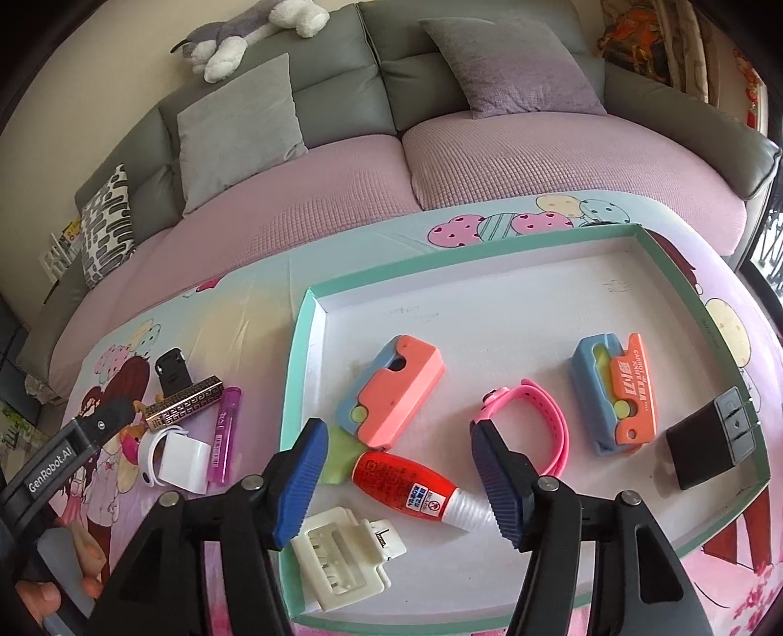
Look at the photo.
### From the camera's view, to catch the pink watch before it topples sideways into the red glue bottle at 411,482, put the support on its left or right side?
left

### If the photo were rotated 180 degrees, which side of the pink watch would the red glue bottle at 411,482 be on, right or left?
right

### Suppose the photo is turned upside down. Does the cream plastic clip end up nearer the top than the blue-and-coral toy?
yes

